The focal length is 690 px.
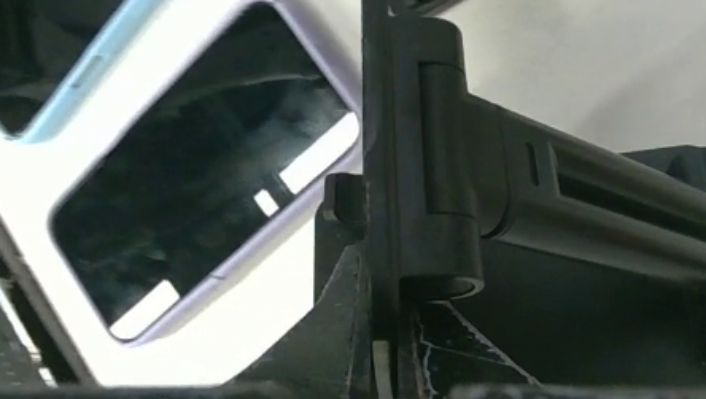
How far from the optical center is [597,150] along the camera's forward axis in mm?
132

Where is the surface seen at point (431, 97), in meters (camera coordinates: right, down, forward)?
(0.013, -0.016, 0.110)

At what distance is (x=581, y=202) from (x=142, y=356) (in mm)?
235

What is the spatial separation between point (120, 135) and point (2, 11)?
8.4 centimetres

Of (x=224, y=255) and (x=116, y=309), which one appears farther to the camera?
(x=116, y=309)

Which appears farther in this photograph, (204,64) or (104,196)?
(104,196)

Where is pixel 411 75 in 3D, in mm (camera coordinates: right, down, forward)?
(10, -20, 112)

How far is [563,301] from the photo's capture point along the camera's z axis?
16.1cm

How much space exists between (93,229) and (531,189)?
230 millimetres

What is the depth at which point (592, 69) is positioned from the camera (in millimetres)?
221

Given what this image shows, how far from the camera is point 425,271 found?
0.098m

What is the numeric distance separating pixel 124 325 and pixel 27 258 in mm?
70

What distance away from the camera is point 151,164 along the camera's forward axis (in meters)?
0.283

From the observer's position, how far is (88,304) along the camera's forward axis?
0.990ft

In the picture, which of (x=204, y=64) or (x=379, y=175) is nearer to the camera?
(x=379, y=175)

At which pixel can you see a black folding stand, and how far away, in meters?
(552, 199), 0.118 meters

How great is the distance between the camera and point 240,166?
0.874ft

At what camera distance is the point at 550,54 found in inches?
8.90
